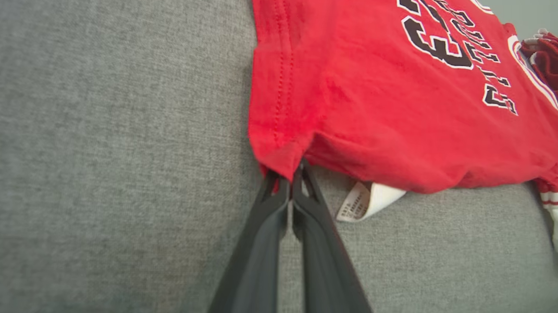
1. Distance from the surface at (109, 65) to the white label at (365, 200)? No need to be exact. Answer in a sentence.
Measured point to point, the white label at (365, 200) and the surface at (109, 65) are 12 centimetres apart.
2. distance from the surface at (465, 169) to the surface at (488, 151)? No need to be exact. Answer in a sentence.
Between the surface at (465, 169) and the surface at (488, 151), the distance is 5 centimetres.
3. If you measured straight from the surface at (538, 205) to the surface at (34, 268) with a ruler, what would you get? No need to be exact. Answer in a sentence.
The straight-line distance between the surface at (538, 205) and the surface at (34, 268) is 33 centimetres.
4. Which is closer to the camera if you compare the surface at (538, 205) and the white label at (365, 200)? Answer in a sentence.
Checking the surface at (538, 205) against the white label at (365, 200), the one with less depth is the white label at (365, 200).
